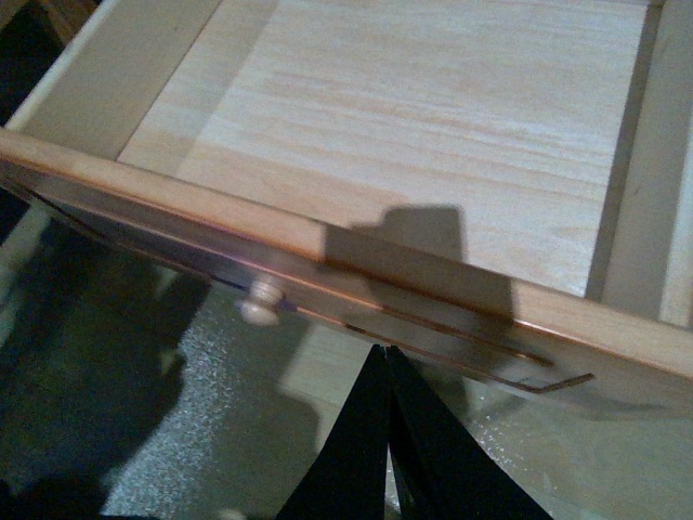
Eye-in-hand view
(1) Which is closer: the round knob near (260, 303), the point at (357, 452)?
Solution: The point at (357, 452) is in front.
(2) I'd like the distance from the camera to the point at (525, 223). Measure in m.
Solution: Roughly 0.253 m from the viewpoint.
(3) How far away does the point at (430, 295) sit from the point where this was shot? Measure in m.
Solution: Maybe 0.149 m.
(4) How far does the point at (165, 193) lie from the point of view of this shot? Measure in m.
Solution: 0.173 m.
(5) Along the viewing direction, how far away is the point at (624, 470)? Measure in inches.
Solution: The depth is 20.7 in.
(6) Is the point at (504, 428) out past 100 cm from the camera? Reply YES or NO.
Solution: NO
